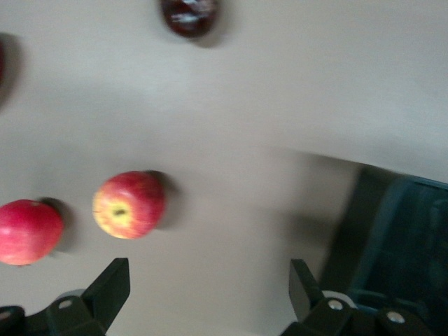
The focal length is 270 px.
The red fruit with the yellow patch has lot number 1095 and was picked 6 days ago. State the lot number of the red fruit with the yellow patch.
1095

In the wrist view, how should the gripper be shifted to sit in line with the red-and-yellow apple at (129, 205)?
left by 3.5 inches, up by 0.7 inches

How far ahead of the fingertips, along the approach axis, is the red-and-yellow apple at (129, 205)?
4.5 inches

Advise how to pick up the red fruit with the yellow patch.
Grip it gently around its sides so that it doesn't bruise or roll away.

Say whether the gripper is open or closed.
Open

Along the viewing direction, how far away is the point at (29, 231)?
12.3 inches

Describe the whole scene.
Several round, reddish fruit-like objects rest on a pale, smooth surface, with some cut off by the top and left edges of the photo. A dark bin-like object sits at the right, and two black gripper fingers reach in from the bottom.

